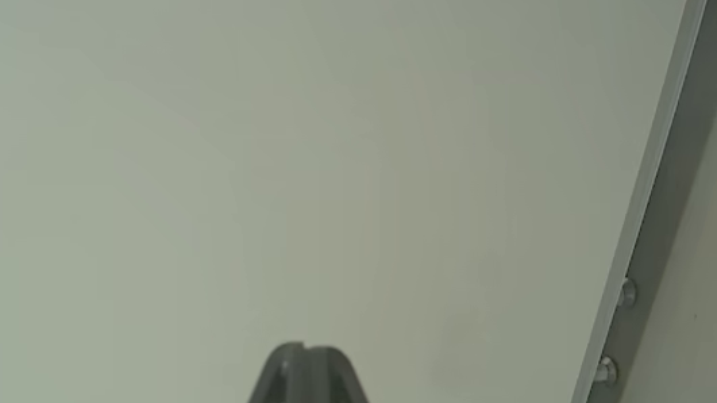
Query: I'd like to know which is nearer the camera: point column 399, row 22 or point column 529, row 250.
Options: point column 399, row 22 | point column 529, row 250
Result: point column 399, row 22
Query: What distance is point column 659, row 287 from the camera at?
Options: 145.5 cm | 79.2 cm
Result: 79.2 cm
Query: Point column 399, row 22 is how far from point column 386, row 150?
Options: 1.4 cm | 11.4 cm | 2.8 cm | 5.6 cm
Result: 11.4 cm
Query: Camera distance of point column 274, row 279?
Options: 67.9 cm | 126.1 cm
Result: 67.9 cm
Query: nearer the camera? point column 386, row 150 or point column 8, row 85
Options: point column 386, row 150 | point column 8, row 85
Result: point column 8, row 85
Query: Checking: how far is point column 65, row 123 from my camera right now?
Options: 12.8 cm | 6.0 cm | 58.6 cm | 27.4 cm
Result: 58.6 cm
